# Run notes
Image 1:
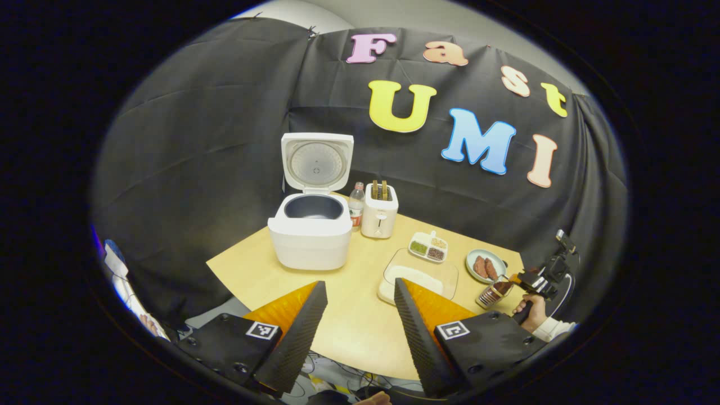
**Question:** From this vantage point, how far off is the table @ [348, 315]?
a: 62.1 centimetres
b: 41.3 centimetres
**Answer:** b: 41.3 centimetres

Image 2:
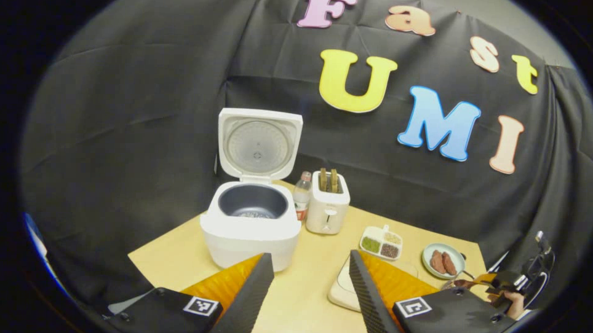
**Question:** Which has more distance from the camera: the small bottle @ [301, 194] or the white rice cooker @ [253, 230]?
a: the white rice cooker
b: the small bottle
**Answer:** b: the small bottle

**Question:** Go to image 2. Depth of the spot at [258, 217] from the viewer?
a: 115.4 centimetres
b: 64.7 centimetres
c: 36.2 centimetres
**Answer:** b: 64.7 centimetres

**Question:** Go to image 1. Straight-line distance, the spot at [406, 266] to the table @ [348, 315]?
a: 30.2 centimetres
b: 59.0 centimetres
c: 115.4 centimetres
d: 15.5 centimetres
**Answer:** a: 30.2 centimetres

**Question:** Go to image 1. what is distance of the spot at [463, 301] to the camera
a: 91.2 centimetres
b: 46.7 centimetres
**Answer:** b: 46.7 centimetres

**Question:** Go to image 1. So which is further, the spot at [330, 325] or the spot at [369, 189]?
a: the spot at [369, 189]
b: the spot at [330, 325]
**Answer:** a: the spot at [369, 189]

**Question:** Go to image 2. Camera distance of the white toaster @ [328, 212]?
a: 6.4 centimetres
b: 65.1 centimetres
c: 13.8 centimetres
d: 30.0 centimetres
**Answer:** b: 65.1 centimetres

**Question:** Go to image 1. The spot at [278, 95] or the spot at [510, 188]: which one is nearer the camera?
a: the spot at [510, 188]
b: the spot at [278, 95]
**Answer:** a: the spot at [510, 188]

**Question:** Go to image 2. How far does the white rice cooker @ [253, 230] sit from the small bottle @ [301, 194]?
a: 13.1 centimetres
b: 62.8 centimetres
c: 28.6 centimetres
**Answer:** c: 28.6 centimetres

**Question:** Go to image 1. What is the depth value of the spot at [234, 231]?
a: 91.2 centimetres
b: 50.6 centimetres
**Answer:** a: 91.2 centimetres

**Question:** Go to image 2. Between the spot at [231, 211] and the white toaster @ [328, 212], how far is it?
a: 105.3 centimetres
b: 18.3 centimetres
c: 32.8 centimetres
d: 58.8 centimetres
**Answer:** c: 32.8 centimetres

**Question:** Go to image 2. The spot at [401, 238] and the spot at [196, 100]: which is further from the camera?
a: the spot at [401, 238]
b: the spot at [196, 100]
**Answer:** b: the spot at [196, 100]

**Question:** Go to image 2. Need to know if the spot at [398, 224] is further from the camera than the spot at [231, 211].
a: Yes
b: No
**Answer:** a: Yes

